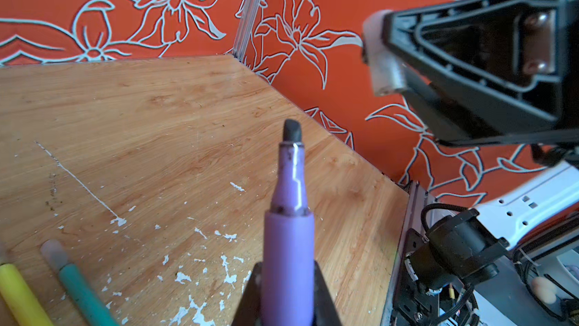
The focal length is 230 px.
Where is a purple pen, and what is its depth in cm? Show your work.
Pixel: (287, 266)
Opposite edges: (263, 237), (314, 238)
Span in the image = sqrt((314 - 263)**2 + (238 - 237)**2) = 51 px
Real span ~ 1.4 cm
Distance = focal length * real span / span in the image = 230 * 1.4 / 51 = 6.3 cm
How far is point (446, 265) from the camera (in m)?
0.370
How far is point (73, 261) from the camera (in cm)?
25.2
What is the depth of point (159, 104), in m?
0.489
